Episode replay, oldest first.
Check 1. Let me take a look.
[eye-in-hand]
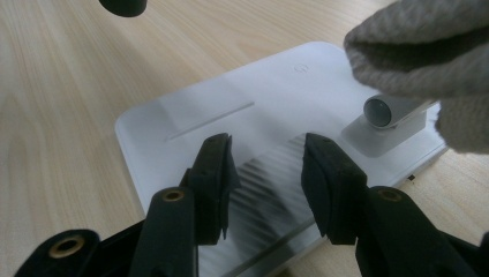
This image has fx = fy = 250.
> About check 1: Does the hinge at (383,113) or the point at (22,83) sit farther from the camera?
the point at (22,83)
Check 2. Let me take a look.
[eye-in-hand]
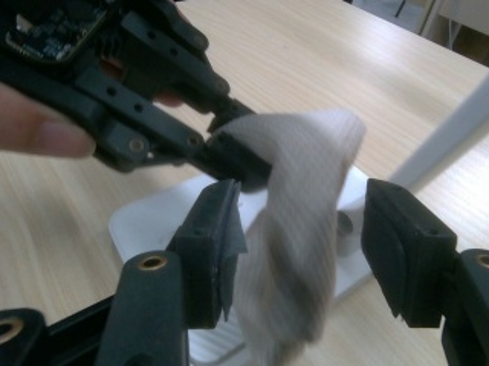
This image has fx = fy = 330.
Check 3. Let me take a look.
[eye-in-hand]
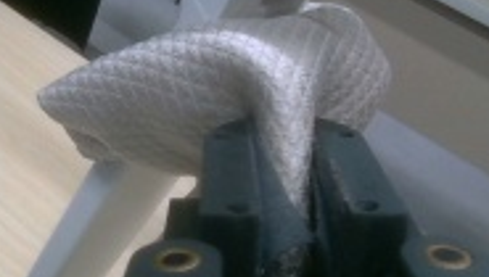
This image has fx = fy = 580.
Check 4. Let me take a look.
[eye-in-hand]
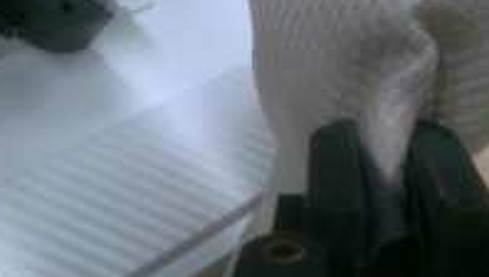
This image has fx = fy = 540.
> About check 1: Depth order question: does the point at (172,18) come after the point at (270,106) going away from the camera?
yes
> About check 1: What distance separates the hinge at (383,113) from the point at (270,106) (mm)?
62 millimetres
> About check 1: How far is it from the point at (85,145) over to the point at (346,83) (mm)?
170 millimetres
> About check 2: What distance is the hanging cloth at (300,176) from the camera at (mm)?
118 millimetres
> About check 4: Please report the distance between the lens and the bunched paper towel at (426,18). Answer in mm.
85 millimetres
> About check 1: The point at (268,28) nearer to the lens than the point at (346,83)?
no
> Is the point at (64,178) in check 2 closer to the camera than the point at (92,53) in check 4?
no
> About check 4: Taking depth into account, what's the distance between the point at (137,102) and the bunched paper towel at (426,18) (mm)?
94 millimetres
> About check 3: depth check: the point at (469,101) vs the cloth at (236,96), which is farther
the point at (469,101)
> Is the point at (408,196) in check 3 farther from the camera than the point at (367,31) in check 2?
yes
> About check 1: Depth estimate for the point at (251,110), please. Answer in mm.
151 millimetres
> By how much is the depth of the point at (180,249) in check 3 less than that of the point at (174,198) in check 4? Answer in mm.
66 millimetres
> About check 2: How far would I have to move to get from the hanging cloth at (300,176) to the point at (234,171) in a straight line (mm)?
36 millimetres
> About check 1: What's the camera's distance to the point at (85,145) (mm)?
154 millimetres
